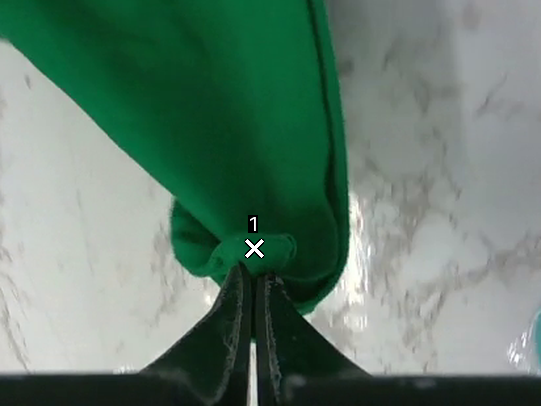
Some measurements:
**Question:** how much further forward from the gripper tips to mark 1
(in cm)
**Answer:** 0.7

